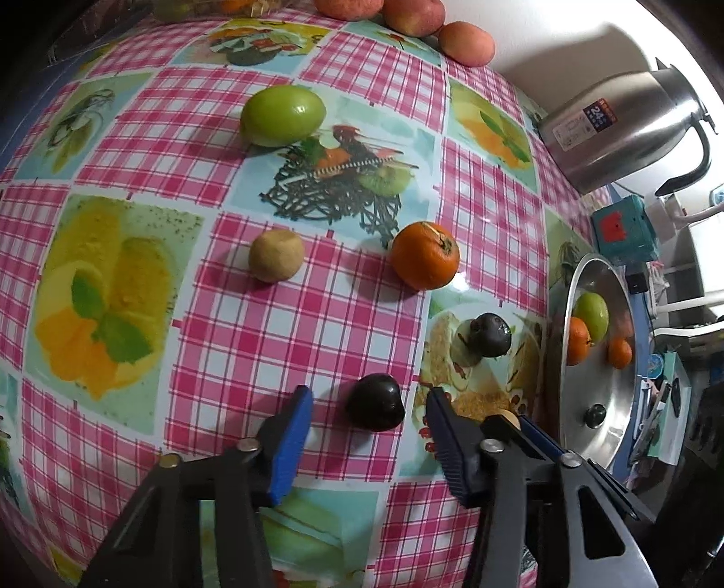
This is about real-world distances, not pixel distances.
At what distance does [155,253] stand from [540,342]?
0.266m

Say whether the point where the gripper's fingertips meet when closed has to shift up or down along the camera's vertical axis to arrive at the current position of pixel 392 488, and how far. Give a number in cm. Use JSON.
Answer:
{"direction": "down", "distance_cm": 6.2}

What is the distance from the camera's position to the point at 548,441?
0.128 meters

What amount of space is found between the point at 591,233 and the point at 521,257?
19.3 centimetres

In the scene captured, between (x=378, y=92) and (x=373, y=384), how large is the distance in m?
0.213

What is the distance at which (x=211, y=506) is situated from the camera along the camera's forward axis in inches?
3.96

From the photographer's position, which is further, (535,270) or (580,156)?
(580,156)

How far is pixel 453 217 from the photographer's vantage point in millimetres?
173

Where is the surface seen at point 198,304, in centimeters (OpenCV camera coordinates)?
(-8.0, -0.7, 11.6)

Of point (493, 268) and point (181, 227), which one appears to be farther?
point (493, 268)

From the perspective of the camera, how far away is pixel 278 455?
7.1 cm

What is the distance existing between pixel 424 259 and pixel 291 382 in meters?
0.086

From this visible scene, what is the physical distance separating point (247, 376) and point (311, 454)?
0.164 feet

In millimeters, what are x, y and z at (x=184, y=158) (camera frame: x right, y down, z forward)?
(-106, -93, 116)

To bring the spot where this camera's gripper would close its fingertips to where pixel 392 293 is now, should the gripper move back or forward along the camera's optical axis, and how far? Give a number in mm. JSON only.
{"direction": "forward", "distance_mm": 21}

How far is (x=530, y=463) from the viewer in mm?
69

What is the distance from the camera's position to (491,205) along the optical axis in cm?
18.9

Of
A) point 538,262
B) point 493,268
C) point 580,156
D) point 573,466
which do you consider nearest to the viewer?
point 573,466

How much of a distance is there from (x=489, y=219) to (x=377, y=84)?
144 mm

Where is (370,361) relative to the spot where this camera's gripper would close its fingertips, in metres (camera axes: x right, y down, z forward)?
(0.002, -0.013, 0.012)

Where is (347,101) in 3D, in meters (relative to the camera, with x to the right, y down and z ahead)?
(-0.014, -0.158, 0.156)

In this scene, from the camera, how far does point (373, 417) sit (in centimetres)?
12.0

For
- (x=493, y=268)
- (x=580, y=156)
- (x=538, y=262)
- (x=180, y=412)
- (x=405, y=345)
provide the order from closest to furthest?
1. (x=180, y=412)
2. (x=405, y=345)
3. (x=493, y=268)
4. (x=538, y=262)
5. (x=580, y=156)

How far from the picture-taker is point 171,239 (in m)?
0.112

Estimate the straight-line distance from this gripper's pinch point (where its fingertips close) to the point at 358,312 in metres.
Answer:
0.040

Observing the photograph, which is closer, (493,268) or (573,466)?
(573,466)

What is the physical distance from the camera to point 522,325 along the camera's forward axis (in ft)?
0.611
